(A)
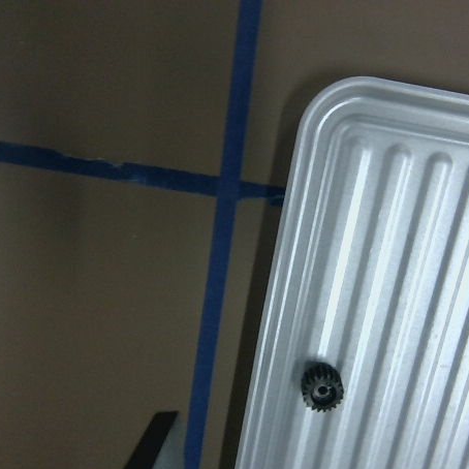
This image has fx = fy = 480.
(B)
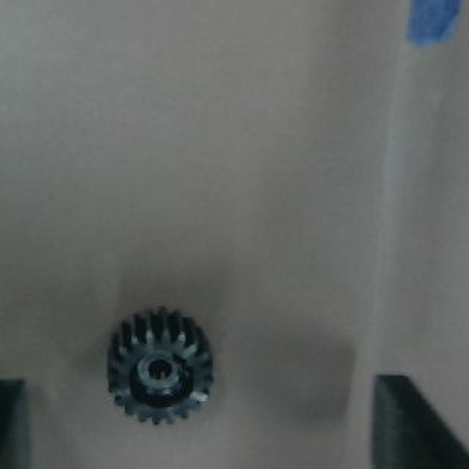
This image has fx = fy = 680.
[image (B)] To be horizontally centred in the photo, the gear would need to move right.
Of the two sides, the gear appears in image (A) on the right.
